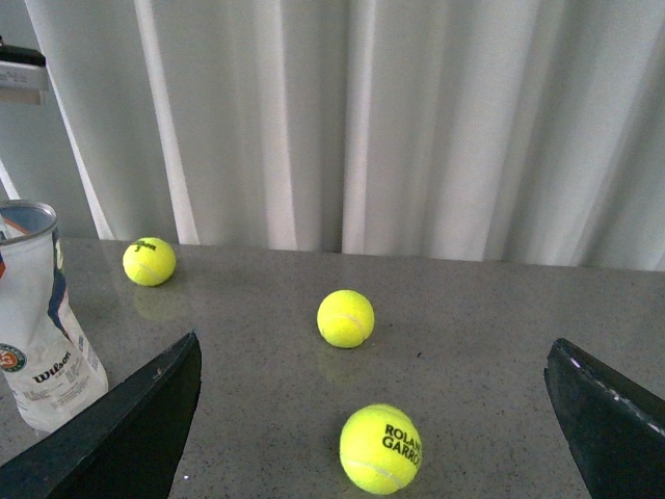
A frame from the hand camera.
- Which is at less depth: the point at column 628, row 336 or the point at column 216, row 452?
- the point at column 216, row 452
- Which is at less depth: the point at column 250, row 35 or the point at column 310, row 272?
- the point at column 250, row 35
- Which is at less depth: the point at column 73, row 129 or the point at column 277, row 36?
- the point at column 277, row 36
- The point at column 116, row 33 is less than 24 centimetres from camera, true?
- nope
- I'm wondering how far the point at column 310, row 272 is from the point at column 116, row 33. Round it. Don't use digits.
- forty-three centimetres
